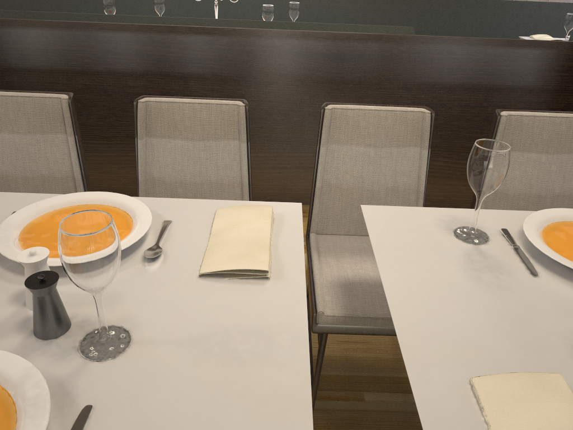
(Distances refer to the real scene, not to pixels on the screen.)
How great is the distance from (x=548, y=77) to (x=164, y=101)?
204 cm

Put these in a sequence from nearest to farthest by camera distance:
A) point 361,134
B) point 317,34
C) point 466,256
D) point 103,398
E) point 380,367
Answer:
1. point 103,398
2. point 466,256
3. point 361,134
4. point 380,367
5. point 317,34

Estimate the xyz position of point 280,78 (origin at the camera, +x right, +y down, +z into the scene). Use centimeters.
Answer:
(-3, -61, 259)

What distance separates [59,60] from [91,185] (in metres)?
0.72

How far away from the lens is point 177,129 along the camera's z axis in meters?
1.60

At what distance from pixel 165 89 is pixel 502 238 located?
1960 millimetres

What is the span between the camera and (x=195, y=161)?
1.63 m

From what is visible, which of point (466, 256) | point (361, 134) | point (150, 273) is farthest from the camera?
point (361, 134)

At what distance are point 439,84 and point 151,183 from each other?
1.65m

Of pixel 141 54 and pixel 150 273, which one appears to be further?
pixel 141 54

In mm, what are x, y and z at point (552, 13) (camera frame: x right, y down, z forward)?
(2410, -1643, 4501)

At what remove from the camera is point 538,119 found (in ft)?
5.24

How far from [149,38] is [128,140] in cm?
58

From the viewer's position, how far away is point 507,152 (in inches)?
41.3

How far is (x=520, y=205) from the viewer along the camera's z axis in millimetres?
1689

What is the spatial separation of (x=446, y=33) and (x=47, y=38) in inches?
136

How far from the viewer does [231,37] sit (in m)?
2.50

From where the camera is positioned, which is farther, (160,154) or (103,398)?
(160,154)

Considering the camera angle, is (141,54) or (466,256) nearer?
(466,256)

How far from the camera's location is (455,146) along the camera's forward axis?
275 centimetres

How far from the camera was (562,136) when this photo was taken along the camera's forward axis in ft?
5.29

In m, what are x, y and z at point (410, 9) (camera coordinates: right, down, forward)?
(1.12, -1.67, 4.49)

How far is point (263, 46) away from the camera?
2516mm
